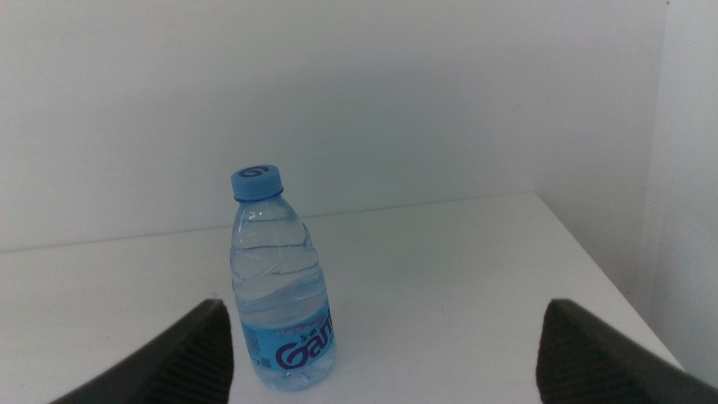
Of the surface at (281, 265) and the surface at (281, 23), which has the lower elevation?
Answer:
the surface at (281, 265)
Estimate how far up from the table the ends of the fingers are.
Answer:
approximately 18.6 cm
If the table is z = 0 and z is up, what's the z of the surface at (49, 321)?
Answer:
approximately 0.0 cm
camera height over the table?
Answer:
approximately 26.2 cm
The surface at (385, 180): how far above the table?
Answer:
approximately 3.9 cm
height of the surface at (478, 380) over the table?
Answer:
approximately 0.0 cm
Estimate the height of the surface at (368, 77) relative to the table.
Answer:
approximately 17.3 cm
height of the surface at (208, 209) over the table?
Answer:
approximately 2.7 cm
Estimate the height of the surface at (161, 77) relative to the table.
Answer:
approximately 20.0 cm
